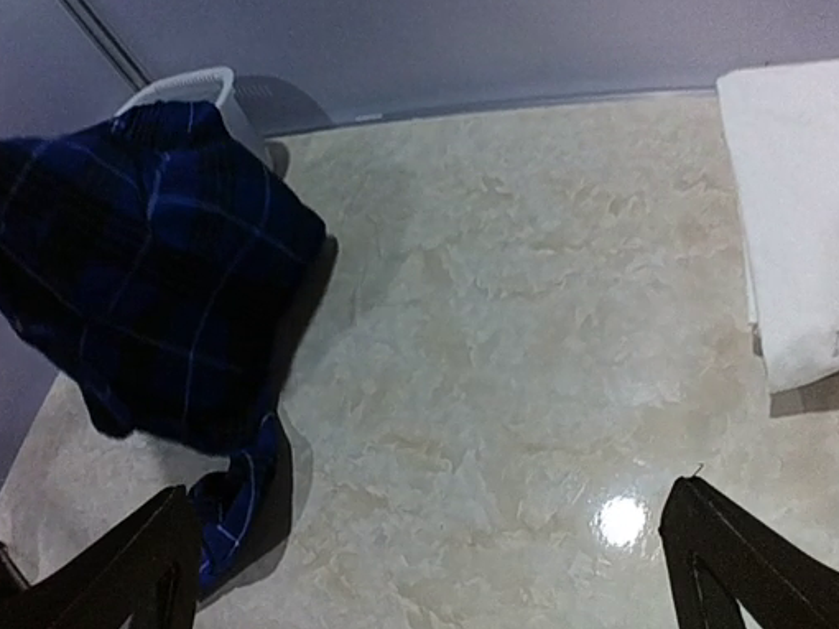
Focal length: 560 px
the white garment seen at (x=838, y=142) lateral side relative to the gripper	right
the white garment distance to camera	11.6 inches
